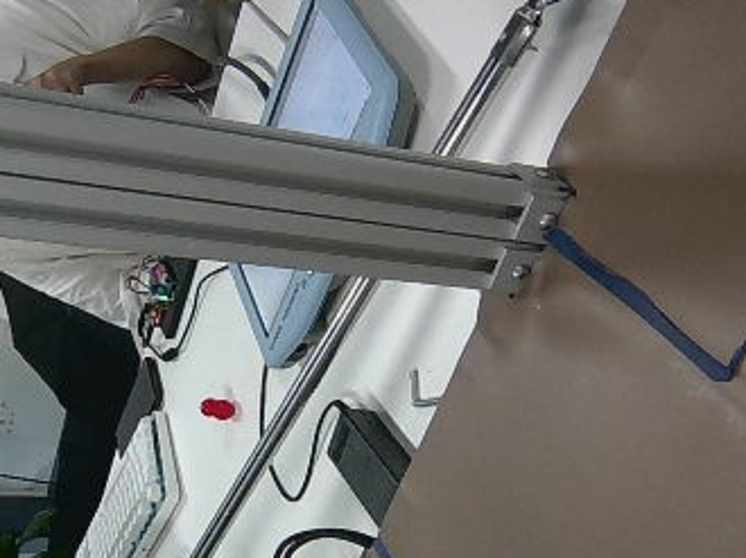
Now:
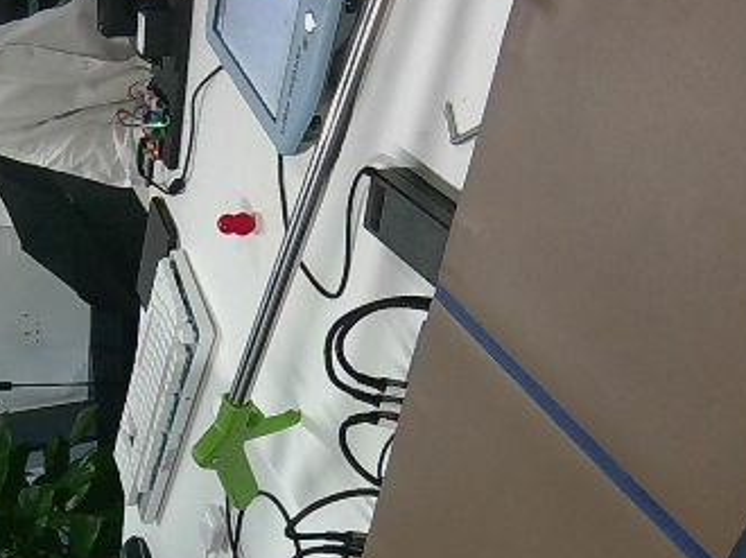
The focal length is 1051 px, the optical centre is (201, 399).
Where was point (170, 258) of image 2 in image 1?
[152, 417]
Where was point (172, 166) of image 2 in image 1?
[170, 335]
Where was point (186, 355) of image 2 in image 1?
[150, 511]
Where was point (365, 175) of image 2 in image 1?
[335, 406]
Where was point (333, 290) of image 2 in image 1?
[292, 494]
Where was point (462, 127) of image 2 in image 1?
[424, 393]
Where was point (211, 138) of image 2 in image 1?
[208, 325]
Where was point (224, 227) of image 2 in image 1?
[206, 409]
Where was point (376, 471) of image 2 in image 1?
out of view
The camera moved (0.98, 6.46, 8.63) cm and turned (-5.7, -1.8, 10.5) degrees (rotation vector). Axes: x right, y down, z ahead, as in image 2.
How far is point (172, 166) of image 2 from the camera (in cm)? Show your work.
In image 1: (170, 335)
Lens distortion: small
With the camera's turn undone = (170, 335) rotated by (5.7, 1.8, -10.5) degrees = (182, 234)
Parallax in y = 234 - 166 = 68 px
Pixels from centre = 234 - 399 = -165 px
Depth = (focal length × move down - pixels from centre × move ahead) / parallax = (1051 × 6.46 - (-165) × 8.63) / 68 = (6789.46 - (-1423.95)) / 68 = 8213.41 / 68 = 120.8 cm
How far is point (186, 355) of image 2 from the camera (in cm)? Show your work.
In image 1: (150, 511)
Lens distortion: small
With the camera's turn undone = (150, 511) rotated by (5.7, 1.8, -10.5) degrees = (195, 411)
Parallax in y = 411 - 355 = 56 px
Pixels from centre = 411 - 399 = 12 px
Depth = (focal length × move down - pixels from centre × move ahead) / parallax = (1051 × 6.46 - 12 × 8.63) / 56 = (6789.46 - 103.56) / 56 = 6685.9 / 56 = 119.4 cm
